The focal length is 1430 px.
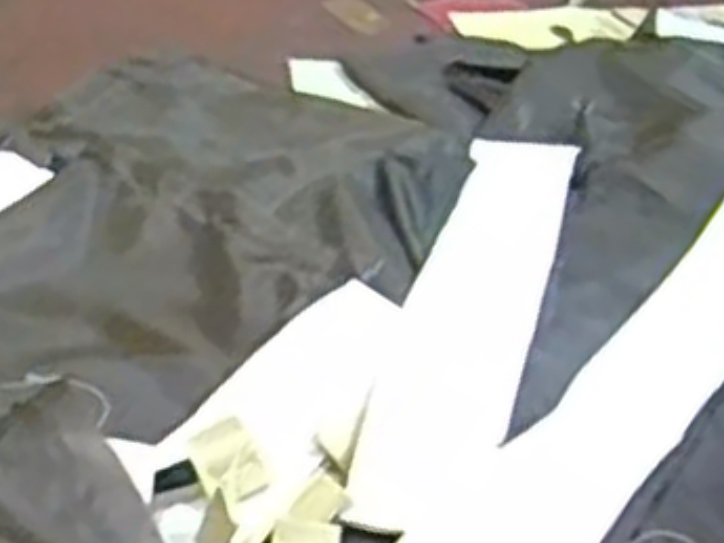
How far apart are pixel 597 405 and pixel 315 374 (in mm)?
157

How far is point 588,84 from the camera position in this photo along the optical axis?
113.6 cm

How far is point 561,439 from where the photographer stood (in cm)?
77.9

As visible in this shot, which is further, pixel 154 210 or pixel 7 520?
pixel 154 210

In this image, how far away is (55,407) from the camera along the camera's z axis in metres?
0.75

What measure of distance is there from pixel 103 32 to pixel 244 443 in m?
0.62

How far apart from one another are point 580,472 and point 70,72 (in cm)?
62.9

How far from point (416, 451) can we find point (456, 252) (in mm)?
180

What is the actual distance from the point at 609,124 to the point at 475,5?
0.32 meters

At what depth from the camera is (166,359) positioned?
2.735 ft

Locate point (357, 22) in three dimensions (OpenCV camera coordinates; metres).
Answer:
(-0.004, -0.230, 1.315)

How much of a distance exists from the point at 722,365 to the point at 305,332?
0.24m

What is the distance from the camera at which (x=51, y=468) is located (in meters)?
0.71

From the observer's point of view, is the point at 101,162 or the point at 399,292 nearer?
the point at 399,292

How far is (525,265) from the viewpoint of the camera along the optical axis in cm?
90.1

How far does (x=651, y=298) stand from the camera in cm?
88.1

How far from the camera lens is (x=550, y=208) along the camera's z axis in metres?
0.98

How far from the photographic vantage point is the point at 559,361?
0.84m

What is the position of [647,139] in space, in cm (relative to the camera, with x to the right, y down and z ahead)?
(20.3, -9.5, 103.6)

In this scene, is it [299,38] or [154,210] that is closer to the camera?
[154,210]

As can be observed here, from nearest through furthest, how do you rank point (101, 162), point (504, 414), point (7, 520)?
point (7, 520) < point (504, 414) < point (101, 162)

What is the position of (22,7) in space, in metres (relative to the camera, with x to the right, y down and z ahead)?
(-0.311, -0.242, 1.287)

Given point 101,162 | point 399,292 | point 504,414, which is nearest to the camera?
point 504,414
